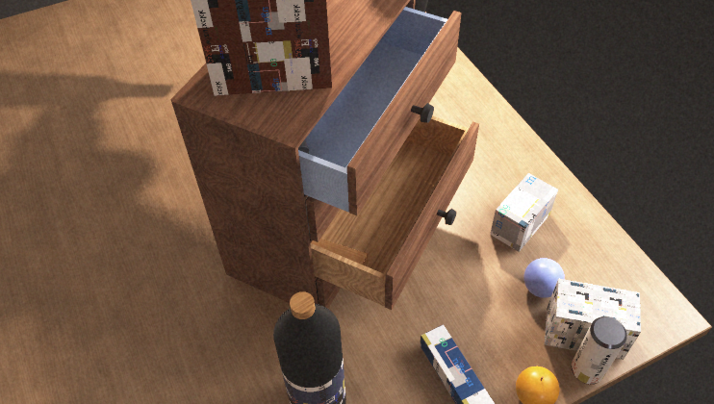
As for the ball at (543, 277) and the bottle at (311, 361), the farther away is the ball.
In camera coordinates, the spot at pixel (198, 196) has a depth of 136.2 cm.
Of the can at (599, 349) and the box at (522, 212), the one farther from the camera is the box.
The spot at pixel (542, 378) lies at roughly 104.4 cm from the camera.
